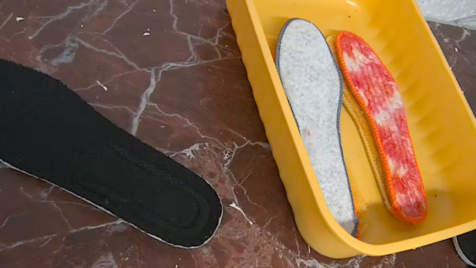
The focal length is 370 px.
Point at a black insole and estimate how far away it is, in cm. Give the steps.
Position in the image: (25, 116)
Endpoints: (64, 188), (100, 115)
Span in pixels = √((100 − 64)² + (188 − 115)²) = 81 px
Real span ≈ 6.8 cm
Distance from the camera = focal length × real span / span in pixels = 370 × 6.8 / 81 = 31.1 cm
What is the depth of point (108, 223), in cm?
29.8
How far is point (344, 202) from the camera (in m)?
0.359
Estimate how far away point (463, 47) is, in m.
0.629
